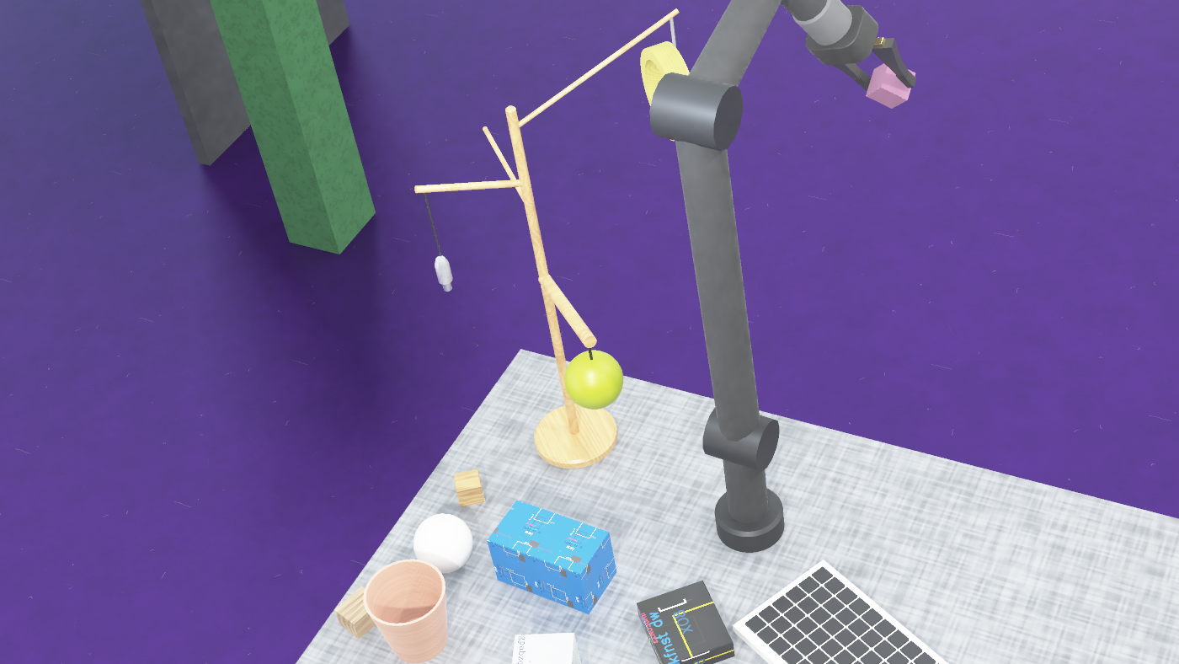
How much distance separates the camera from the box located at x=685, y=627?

5.8 ft, roughly.

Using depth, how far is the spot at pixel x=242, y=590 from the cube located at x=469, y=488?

Looks like 3.5 ft.

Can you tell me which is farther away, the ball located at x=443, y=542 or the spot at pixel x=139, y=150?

The more distant is the spot at pixel x=139, y=150.

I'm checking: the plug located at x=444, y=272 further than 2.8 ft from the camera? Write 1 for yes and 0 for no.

1

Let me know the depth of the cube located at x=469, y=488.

Roughly 6.4 ft.

